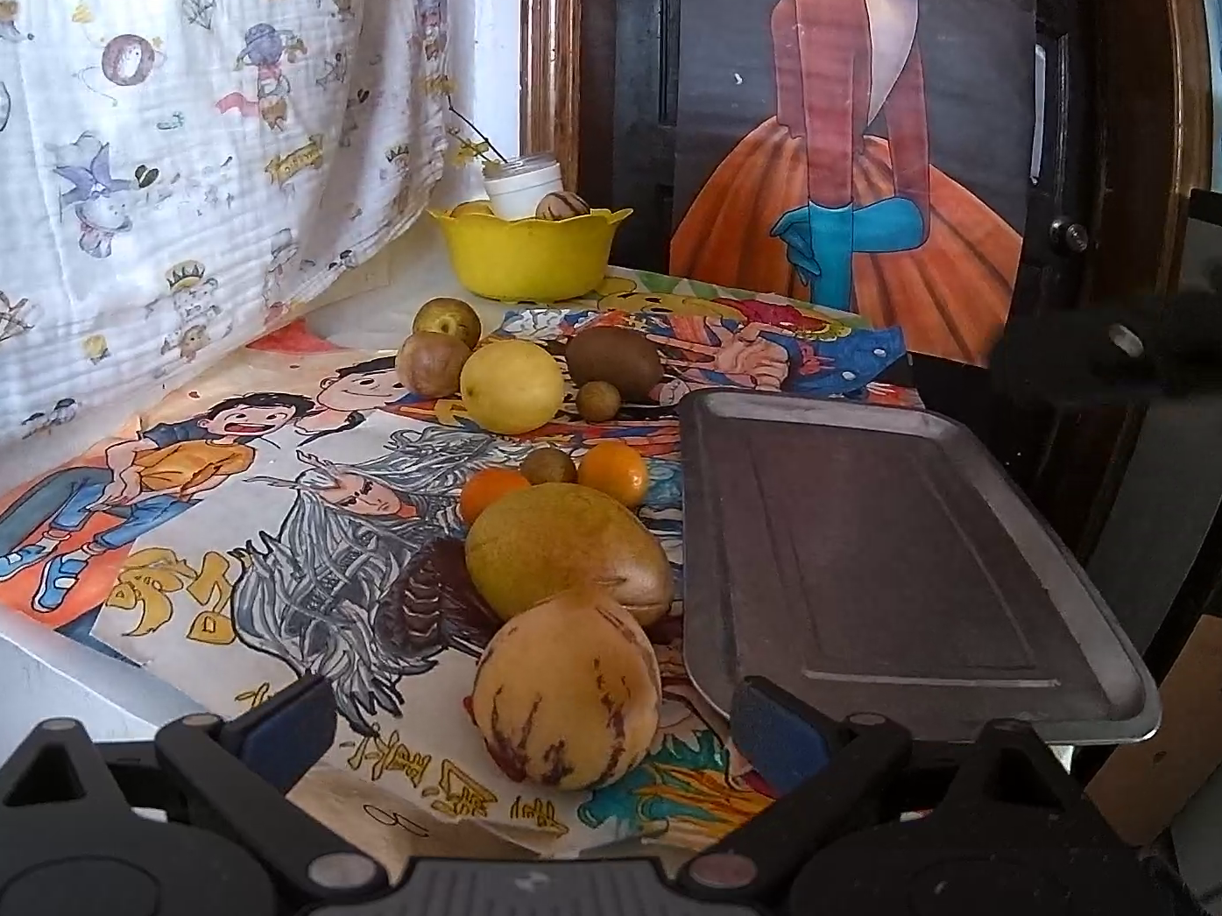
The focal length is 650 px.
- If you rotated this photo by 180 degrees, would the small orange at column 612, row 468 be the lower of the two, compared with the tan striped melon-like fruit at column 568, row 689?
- Yes.
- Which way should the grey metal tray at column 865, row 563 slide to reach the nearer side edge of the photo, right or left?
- Right.
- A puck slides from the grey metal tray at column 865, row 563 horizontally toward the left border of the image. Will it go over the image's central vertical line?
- Yes.
